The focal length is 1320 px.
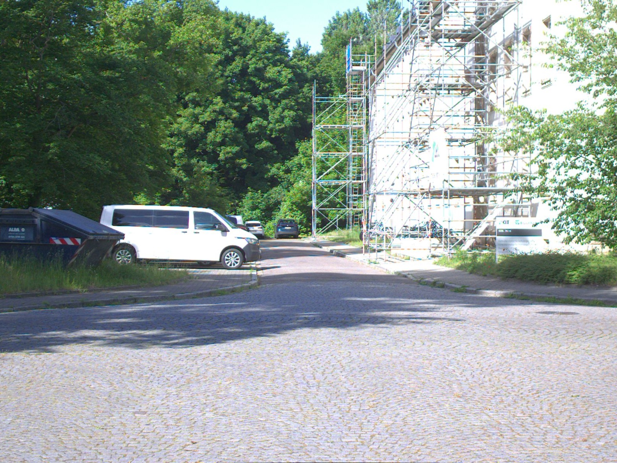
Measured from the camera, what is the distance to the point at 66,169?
5946 centimetres

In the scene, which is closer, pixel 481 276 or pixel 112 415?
pixel 112 415

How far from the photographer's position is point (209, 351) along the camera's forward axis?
15.3 metres

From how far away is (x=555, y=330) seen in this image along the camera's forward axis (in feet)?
59.8

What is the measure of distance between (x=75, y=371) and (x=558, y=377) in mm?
4779

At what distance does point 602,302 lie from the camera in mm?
25949

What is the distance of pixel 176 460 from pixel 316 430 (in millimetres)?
1507

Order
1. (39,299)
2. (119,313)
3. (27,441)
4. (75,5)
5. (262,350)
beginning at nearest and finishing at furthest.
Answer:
1. (27,441)
2. (262,350)
3. (119,313)
4. (39,299)
5. (75,5)

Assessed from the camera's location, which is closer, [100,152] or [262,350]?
[262,350]

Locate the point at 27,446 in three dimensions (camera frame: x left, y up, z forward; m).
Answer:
(1.88, -1.44, 8.89)

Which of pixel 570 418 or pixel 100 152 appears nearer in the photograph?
pixel 570 418

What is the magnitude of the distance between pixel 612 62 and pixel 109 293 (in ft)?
45.2

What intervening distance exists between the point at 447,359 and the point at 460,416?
427 cm

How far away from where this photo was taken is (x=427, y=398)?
447 inches

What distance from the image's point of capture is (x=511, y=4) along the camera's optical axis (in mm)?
48816

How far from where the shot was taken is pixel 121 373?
42.8 feet

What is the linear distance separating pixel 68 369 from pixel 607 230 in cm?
2020

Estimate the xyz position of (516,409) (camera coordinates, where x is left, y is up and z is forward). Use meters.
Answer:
(-1.69, -1.44, 10.73)

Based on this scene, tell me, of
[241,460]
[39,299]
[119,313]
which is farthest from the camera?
[39,299]

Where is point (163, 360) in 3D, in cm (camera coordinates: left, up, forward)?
(156, -138, 1428)

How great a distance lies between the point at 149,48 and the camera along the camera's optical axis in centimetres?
6626

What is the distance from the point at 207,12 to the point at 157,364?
5877 centimetres

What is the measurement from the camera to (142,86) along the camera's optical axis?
5845 cm
